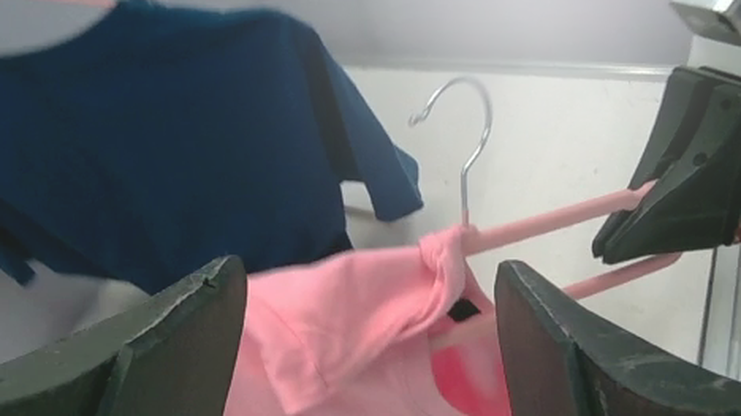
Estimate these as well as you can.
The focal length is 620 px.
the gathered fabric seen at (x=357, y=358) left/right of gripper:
left
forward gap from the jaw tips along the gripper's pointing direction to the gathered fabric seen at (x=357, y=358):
0.048 m
